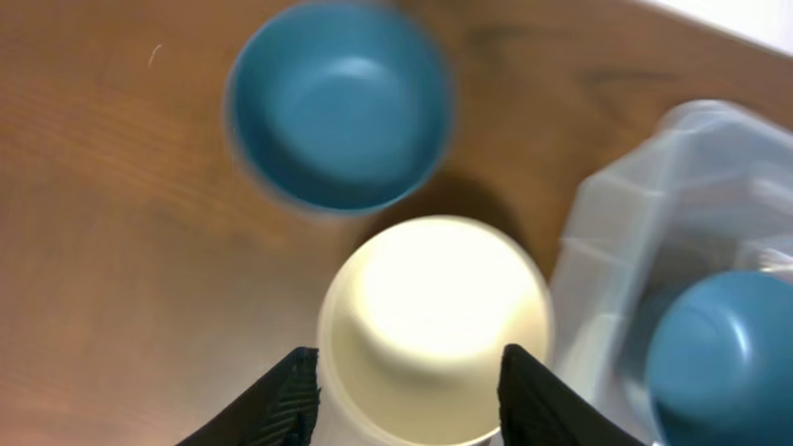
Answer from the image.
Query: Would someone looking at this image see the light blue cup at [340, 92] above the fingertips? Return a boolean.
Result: True.
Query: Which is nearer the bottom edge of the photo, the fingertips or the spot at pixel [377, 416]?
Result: The spot at pixel [377, 416].
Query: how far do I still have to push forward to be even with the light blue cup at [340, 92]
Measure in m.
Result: 0.31 metres.
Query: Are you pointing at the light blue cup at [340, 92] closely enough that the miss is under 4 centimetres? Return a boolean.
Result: False
